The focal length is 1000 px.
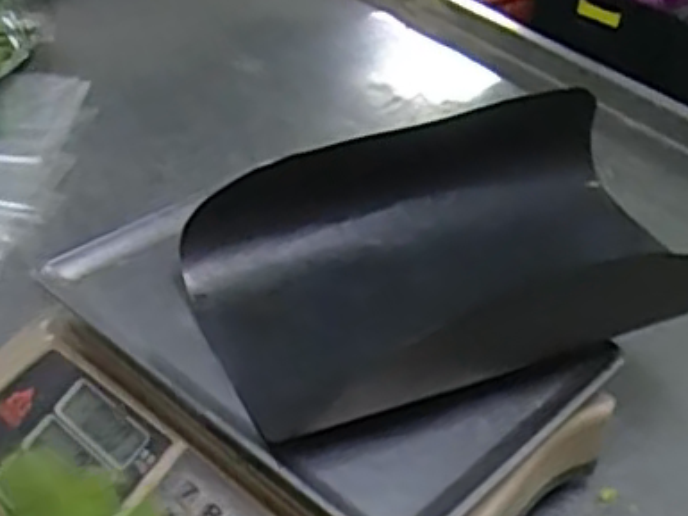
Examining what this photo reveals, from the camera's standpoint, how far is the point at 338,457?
1.946 ft

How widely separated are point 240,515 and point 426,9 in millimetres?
938

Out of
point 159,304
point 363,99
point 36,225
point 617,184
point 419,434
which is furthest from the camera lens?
point 363,99

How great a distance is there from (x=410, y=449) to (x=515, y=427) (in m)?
0.07

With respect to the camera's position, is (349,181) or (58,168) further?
(58,168)

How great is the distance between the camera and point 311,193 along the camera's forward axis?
70.9cm

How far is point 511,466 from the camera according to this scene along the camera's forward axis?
593 millimetres

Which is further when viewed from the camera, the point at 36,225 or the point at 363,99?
the point at 363,99

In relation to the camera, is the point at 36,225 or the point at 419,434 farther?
the point at 36,225

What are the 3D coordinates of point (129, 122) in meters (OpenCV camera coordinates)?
(-0.232, -0.147, 1.073)

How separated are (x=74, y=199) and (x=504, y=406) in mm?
512

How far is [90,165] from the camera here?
998 mm

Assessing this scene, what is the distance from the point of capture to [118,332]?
0.66 metres

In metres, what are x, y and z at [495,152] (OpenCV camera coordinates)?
(0.116, -0.080, 0.761)

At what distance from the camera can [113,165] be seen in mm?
1017

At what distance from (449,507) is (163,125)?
64.3 centimetres

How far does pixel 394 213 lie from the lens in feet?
2.44

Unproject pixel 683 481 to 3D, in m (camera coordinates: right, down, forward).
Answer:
(0.247, 0.162, 0.742)

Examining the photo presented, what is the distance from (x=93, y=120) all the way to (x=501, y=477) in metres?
0.65

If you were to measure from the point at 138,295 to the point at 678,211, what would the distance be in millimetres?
624

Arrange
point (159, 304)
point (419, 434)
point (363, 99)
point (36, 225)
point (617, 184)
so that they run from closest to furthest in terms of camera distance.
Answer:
point (419, 434)
point (159, 304)
point (36, 225)
point (617, 184)
point (363, 99)

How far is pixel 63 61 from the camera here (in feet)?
3.81

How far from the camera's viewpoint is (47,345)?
27.24 inches
